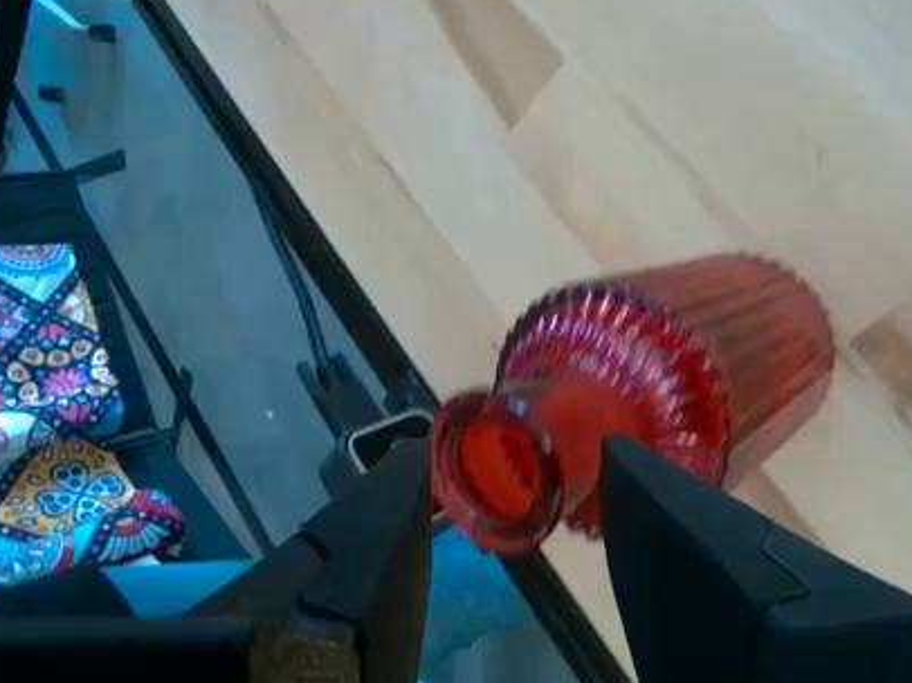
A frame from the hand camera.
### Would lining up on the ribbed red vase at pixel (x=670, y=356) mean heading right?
Yep.

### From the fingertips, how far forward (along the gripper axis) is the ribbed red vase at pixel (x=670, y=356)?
About 3.6 centimeters.

